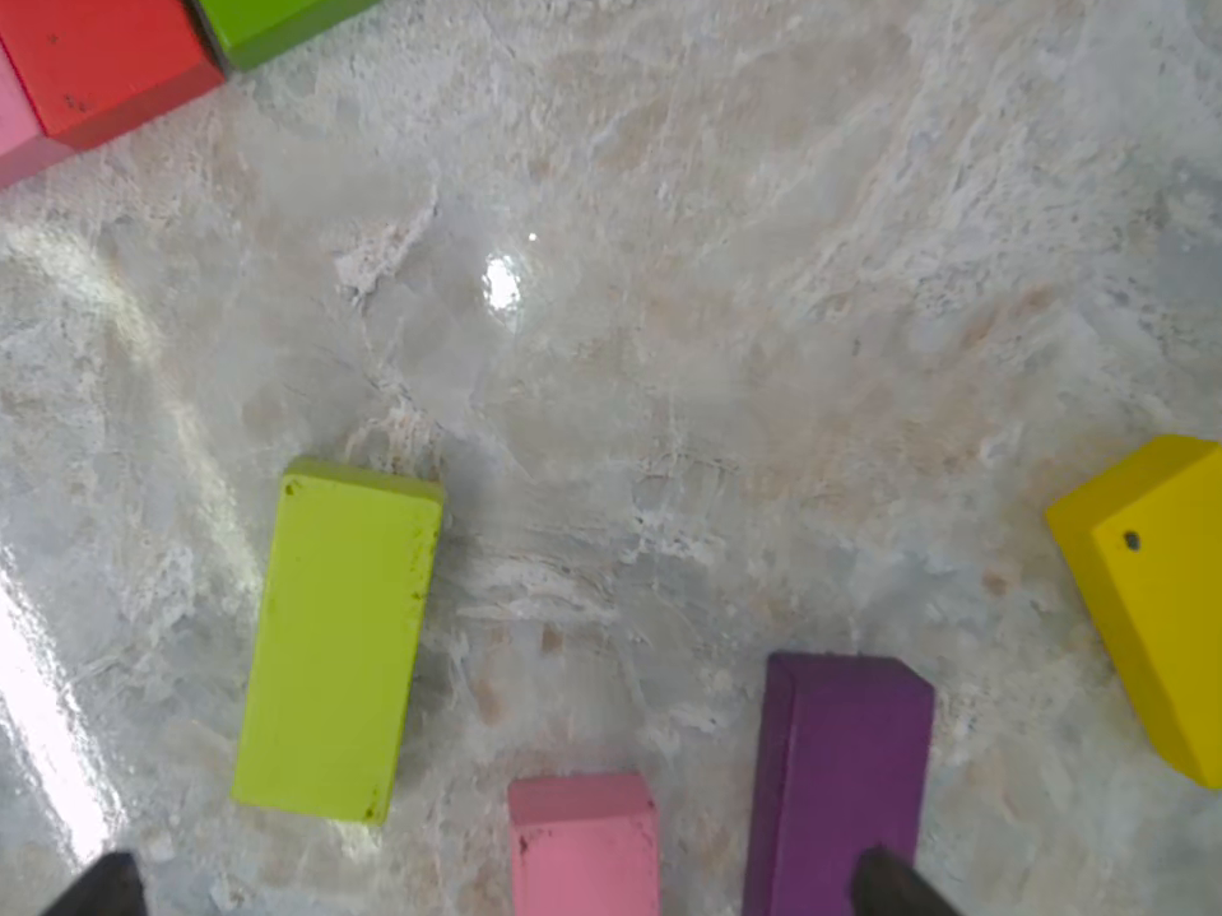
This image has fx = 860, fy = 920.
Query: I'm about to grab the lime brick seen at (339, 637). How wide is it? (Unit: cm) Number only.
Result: 2.9
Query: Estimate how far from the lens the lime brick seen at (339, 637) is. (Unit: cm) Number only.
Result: 15.8
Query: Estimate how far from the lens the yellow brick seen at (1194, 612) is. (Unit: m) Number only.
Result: 0.170
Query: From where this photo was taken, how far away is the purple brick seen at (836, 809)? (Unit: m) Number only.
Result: 0.170
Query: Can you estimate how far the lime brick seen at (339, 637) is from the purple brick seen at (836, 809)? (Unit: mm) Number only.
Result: 103
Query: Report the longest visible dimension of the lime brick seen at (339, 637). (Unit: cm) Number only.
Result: 6.2
